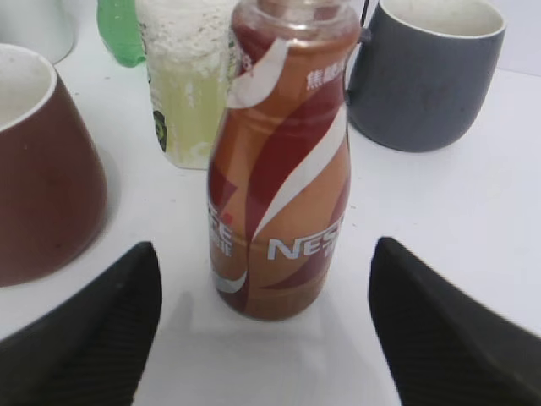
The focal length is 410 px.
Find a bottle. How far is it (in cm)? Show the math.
Position in the image: (279, 187)
Opposite edges: (212, 154), (349, 163)
Apparent size = √((349 − 212)² + (163 − 154)²) = 137 px
Actual size ≈ 4.9 cm
Distance from the camera = focal length × actual size ÷ apparent size = 410 × 4.9 ÷ 137 = 14.7 cm
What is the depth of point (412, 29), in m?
0.231
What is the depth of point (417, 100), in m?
0.253
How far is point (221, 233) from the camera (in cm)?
15.6
